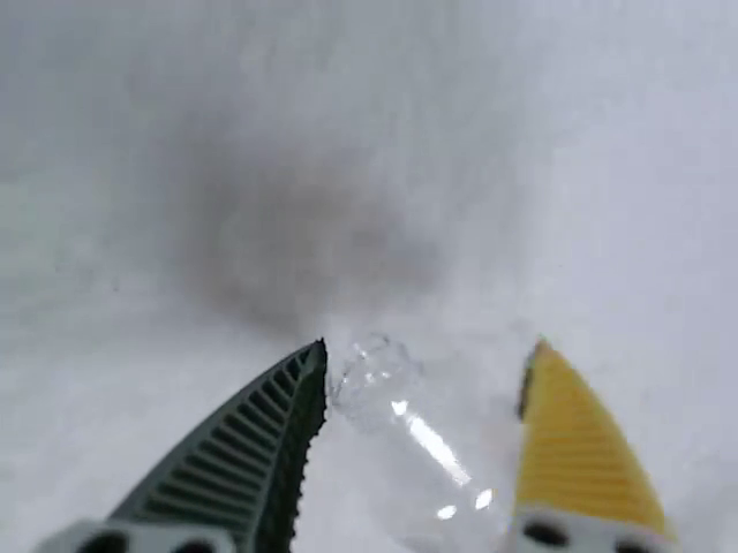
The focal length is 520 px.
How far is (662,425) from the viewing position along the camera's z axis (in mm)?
191

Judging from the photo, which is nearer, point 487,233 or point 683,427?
point 487,233

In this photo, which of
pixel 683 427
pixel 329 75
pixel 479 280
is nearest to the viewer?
pixel 329 75

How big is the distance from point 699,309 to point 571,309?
2.13 inches

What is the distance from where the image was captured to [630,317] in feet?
0.57

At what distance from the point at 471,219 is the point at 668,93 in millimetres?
72

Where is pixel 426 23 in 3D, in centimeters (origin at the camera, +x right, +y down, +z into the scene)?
(1.5, -6.8, 13.9)

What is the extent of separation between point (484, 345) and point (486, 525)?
0.06m

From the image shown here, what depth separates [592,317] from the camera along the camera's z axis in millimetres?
170

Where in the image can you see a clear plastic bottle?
[415,431]

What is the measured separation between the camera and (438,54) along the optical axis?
142 millimetres

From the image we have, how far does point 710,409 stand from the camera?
0.648 feet

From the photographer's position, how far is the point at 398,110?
14.3 cm

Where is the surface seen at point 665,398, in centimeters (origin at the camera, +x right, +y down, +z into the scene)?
(10.6, 4.3, 18.8)

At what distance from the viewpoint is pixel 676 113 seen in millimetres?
162

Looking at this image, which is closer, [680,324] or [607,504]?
[607,504]

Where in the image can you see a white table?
(347, 139)

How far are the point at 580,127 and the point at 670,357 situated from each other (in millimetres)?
91

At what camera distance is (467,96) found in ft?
0.48
